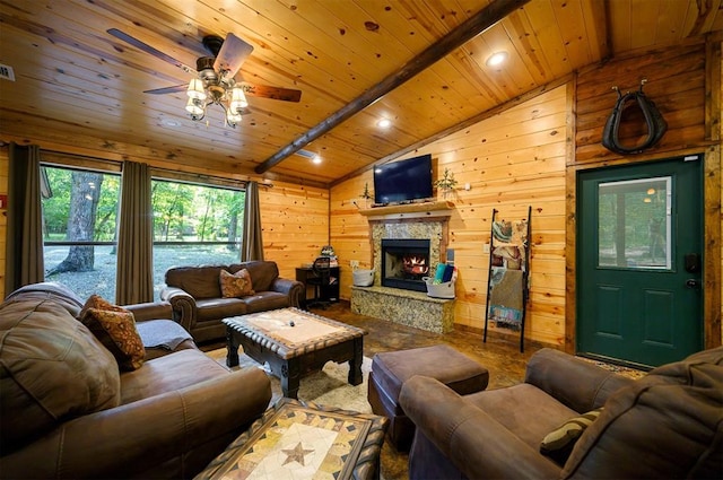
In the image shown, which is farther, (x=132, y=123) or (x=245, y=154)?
(x=245, y=154)

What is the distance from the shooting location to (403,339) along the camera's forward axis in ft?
12.0

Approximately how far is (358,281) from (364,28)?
11.5 feet

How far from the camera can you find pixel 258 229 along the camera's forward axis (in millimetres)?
4809

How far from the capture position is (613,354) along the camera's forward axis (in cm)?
306

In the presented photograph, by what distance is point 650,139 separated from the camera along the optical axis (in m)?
2.72

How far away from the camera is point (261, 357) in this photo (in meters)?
2.37

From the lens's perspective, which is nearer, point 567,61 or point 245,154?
point 567,61

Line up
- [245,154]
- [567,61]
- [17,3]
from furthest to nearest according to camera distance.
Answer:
1. [245,154]
2. [567,61]
3. [17,3]

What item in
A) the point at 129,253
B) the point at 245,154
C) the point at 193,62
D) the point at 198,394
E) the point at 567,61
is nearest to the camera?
the point at 198,394

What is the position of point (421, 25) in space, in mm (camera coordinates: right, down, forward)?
(489, -1735, 2387)

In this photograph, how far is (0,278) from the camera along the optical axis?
299cm

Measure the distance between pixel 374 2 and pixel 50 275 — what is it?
4.37 m

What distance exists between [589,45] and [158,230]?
17.9 feet

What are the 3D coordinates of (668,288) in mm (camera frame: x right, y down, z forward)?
(2892, 458, 2783)

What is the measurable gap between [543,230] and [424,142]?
209 cm

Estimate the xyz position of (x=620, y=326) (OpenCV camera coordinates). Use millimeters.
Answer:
(2652, 890, 3020)

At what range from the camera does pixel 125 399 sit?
4.70 ft

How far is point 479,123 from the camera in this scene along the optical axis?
3.91 metres

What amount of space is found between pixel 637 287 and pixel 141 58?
195 inches

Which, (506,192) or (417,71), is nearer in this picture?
(417,71)

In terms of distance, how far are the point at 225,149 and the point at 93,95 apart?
5.06 ft

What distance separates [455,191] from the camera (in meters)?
4.13
